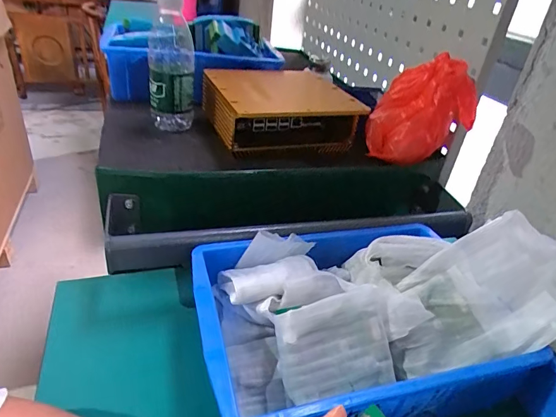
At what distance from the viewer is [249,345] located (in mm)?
365

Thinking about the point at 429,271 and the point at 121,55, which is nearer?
the point at 429,271

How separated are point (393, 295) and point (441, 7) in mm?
421

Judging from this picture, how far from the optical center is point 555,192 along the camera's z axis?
51.1cm

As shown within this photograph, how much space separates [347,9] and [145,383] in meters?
0.74

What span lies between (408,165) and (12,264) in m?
1.47

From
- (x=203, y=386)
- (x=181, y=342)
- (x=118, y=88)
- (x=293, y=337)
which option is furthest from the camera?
(x=118, y=88)

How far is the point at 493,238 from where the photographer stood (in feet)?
1.26

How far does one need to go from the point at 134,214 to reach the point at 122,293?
0.309ft

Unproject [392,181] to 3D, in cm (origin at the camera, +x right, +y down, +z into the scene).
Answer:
(16.5, -4.0, 58.2)

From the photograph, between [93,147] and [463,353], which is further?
[93,147]

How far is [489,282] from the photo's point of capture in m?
0.38

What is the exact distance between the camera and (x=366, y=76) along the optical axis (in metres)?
0.75

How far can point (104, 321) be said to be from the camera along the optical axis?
437 mm

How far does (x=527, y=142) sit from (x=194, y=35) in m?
0.49

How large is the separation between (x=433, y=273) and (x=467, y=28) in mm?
334

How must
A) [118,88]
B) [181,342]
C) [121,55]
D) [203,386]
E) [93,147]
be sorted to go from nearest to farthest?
[203,386] → [181,342] → [121,55] → [118,88] → [93,147]

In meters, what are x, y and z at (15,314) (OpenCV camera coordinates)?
(-0.866, 0.349, 1.331)

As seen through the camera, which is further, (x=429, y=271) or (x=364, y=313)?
(x=429, y=271)

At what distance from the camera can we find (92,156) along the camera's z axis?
2.28m

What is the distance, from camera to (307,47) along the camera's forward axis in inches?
37.34

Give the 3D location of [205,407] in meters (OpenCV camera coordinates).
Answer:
(-0.065, 0.178, 0.361)

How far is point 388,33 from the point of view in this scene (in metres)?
0.68
